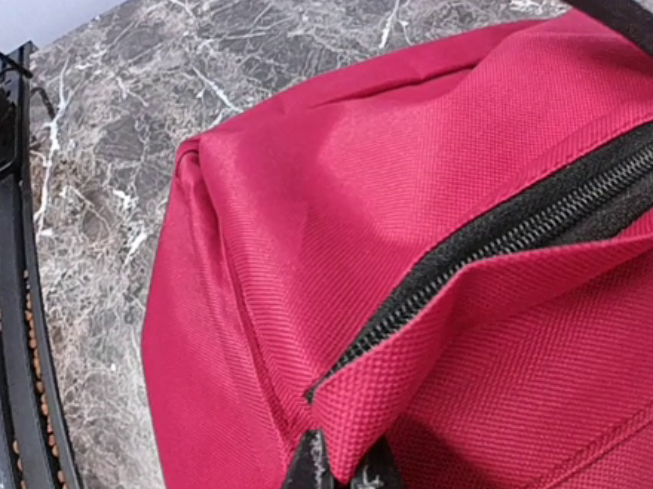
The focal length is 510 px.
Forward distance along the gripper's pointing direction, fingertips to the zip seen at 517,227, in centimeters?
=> 2.3 cm.
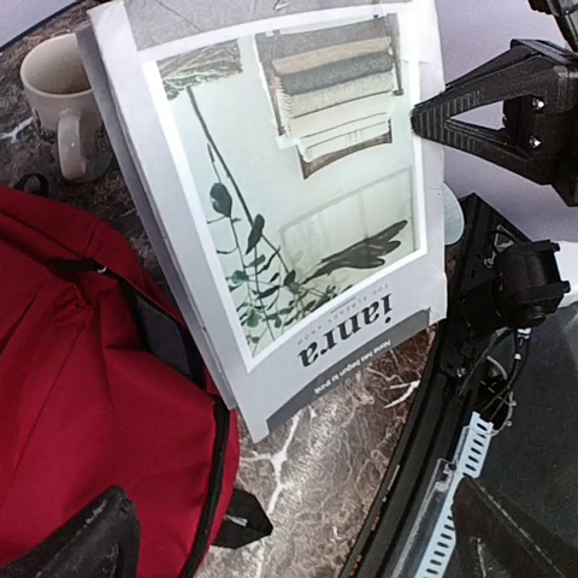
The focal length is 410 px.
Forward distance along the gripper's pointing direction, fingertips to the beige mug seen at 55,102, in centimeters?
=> 24.8 cm.
